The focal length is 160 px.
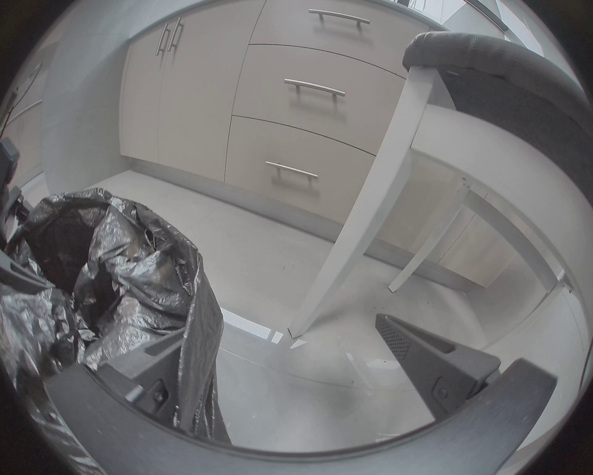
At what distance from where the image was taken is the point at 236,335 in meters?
0.263

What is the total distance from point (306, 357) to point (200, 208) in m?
0.582

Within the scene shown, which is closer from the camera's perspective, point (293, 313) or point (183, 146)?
point (293, 313)

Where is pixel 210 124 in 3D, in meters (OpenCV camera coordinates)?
(-0.275, -0.361, 0.404)

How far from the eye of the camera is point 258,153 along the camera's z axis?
433 mm

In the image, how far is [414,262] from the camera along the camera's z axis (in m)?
0.400

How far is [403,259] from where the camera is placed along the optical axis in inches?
21.90

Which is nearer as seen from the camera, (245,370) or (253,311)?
(245,370)

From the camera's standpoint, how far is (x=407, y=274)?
422 mm

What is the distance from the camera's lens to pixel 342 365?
264 millimetres

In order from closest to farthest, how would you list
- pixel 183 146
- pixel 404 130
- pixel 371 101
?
pixel 404 130 < pixel 371 101 < pixel 183 146

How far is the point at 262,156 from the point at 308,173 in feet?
0.495

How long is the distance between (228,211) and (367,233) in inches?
21.53

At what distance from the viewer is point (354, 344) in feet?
1.007

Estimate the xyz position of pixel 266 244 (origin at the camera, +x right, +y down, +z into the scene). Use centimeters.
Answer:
(-9.5, 2.0, 49.6)

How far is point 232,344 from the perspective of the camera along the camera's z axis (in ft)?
0.815

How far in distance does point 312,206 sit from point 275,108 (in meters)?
0.300

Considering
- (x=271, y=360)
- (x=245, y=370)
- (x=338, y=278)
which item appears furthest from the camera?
(x=271, y=360)

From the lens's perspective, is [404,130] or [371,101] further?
[371,101]

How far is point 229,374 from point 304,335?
0.166 meters

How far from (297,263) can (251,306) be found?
0.190 metres

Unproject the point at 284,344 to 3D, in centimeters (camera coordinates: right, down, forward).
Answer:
(-2.4, 20.9, 27.6)

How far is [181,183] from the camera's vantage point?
622 mm
